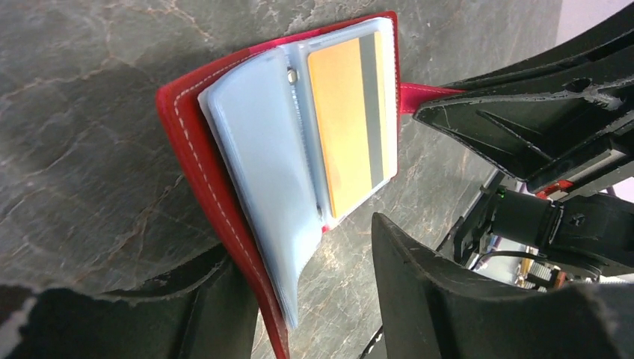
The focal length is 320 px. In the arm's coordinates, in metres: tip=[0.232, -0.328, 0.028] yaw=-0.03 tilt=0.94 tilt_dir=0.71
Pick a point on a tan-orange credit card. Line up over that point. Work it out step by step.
Tan-orange credit card: pixel (346, 66)
Spot straight below the gripper: (312, 218)
Error right in the picture ≈ 0.026 m
Error up in the picture ≈ 0.068 m
Picture right, in the arm's axes = (cos(yaw), sin(yaw)) = (cos(-0.03), sin(-0.03)) = (1.000, -0.030)
Picture up, in the arm's axes = (-sin(yaw), cos(yaw)) = (0.030, 1.000)
Move = error right × picture right + error up × picture up = 0.026 × (1.000, -0.030) + 0.068 × (0.030, 1.000) = (0.028, 0.067) m
New position = tip + move = (0.232, -0.328) + (0.028, 0.067) = (0.260, -0.261) m
Distance to move = √(0.028² + 0.067²) = 0.073 m
Lined up before moving (within 0.02 m)? 0.073 ≥ 0.02, so no
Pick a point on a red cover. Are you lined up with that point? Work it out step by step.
Red cover: pixel (183, 121)
Spot straight below the gripper: (312, 218)
Error right in the picture ≈ -0.062 m
Error up in the picture ≈ 0.053 m
Picture right, in the arm's axes = (cos(yaw), sin(yaw)) = (cos(-0.03), sin(-0.03)) = (1.000, -0.030)
Picture up, in the arm's axes = (-sin(yaw), cos(yaw)) = (0.030, 1.000)
Move = error right × picture right + error up × picture up = -0.062 × (1.000, -0.030) + 0.053 × (0.030, 1.000) = (-0.060, 0.055) m
New position = tip + move = (0.232, -0.328) + (-0.060, 0.055) = (0.172, -0.273) m
Distance to move = √((-0.060)² + 0.055²) = 0.081 m
Lined up (within 0.02 m)? 0.081 ≥ 0.02, so no
